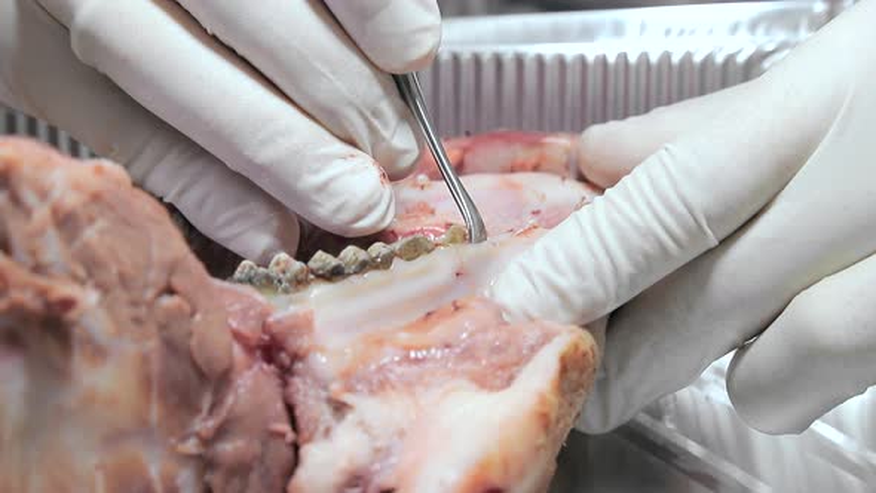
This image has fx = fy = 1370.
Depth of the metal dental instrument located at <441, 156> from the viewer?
12.4 in
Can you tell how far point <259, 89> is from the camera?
11.6 in
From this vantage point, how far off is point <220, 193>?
12.0 in
